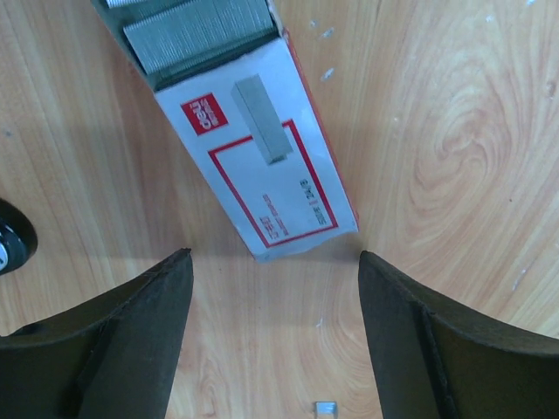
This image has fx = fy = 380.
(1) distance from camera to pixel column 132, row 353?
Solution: Roughly 8.5 centimeters.
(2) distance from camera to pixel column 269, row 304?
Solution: Roughly 17.1 centimeters.
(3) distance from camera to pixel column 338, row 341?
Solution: Roughly 18.8 centimeters.
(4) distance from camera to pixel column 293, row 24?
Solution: Roughly 10.0 centimeters.
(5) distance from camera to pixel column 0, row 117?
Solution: Roughly 11.7 centimeters.
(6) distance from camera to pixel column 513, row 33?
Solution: Roughly 10.1 centimeters.
